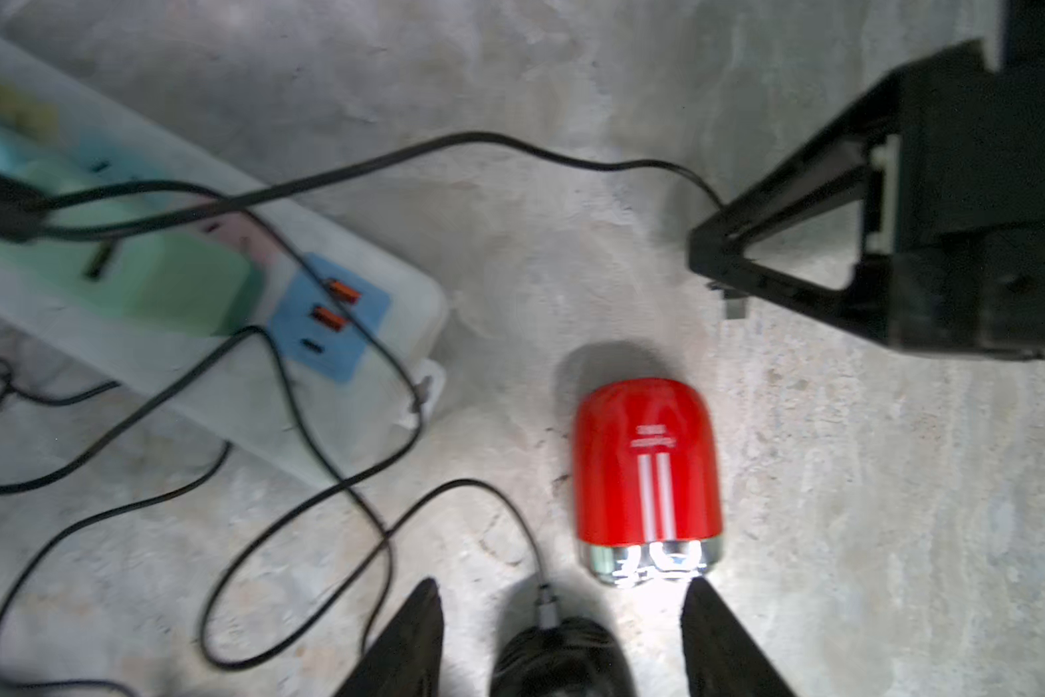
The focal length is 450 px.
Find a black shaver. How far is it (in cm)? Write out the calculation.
Position in the image: (560, 680)
Edges: (493, 674), (630, 674)
Span in pixels = 630 - 493 = 137 px
Real span ≈ 5.1 cm
Distance from the camera = focal length × real span / span in pixels = 450 × 5.1 / 137 = 16.8 cm
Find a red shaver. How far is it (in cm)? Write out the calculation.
Position in the image: (650, 473)
Edges: (572, 489), (719, 473)
Span in pixels = √((719 - 572)² + (489 - 473)²) = 148 px
Real span ≈ 5.5 cm
Distance from the camera = focal length × real span / span in pixels = 450 × 5.5 / 148 = 16.7 cm
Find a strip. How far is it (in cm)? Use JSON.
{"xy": [407, 320], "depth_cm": 16.0}
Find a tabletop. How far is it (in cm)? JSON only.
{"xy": [932, 557], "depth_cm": 19.7}
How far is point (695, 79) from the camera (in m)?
0.204
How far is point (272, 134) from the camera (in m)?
0.189
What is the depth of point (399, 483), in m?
0.183
